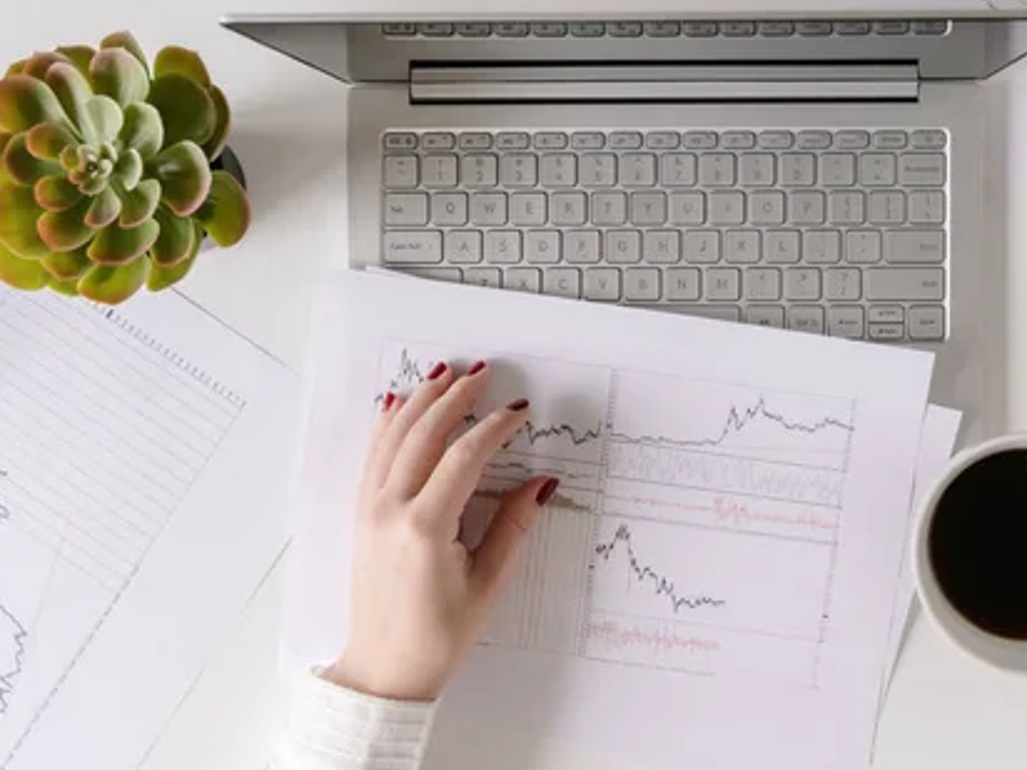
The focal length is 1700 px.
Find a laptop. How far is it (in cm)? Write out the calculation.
Pixel: (681, 163)
Endpoints: (225, 21), (980, 193)
Size in pixels = sqrt((980 - 225)^2 + (193 - 21)^2) = 774 px
True size ≈ 35.3 cm
Depth = focal length * true size / size in pixels = 1700 * 35.3 / 774 = 77.5 cm
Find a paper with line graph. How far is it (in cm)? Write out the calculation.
Pixel: (646, 522)
Endpoints: (317, 367), (886, 636)
Size in pixels = sqrt((886 - 317)^2 + (636 - 367)^2) = 629 px
True size ≈ 28.9 cm
Depth = focal length * true size / size in pixels = 1700 * 28.9 / 629 = 78.1 cm
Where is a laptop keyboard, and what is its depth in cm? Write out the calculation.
Pixel: (686, 220)
Endpoints: (387, 200), (945, 240)
Size in pixels = sqrt((945 - 387)^2 + (240 - 200)^2) = 559 px
True size ≈ 25.5 cm
Depth = focal length * true size / size in pixels = 1700 * 25.5 / 559 = 77.5 cm
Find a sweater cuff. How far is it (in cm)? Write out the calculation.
Pixel: (355, 736)
Endpoints: (292, 718), (420, 753)
Size in pixels = sqrt((420 - 292)^2 + (753 - 718)^2) = 133 px
True size ≈ 5.9 cm
Depth = focal length * true size / size in pixels = 1700 * 5.9 / 133 = 75.4 cm
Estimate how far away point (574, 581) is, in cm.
78.7
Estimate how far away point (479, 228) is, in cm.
78.0
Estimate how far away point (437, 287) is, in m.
0.777
